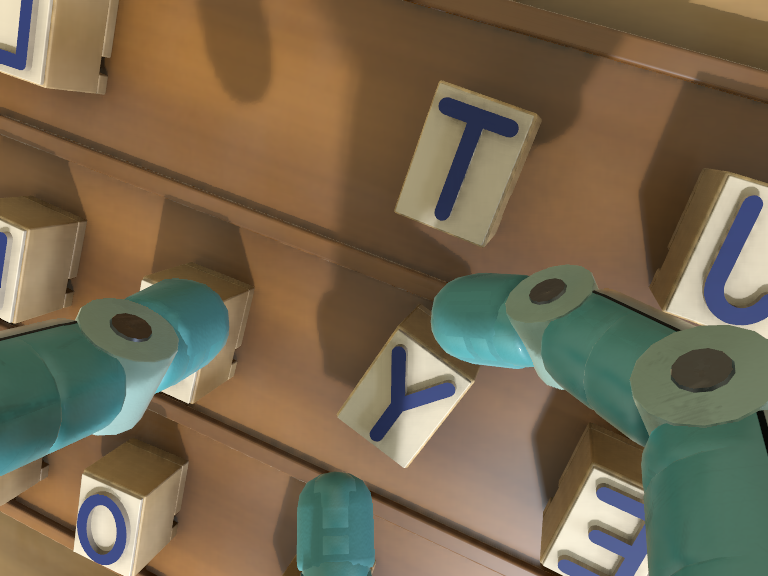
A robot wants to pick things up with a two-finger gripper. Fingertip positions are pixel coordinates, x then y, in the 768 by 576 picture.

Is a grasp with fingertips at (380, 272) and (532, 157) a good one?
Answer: No

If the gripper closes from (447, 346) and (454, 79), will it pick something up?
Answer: No

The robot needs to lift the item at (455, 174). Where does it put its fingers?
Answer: [[389, 131], [563, 197]]

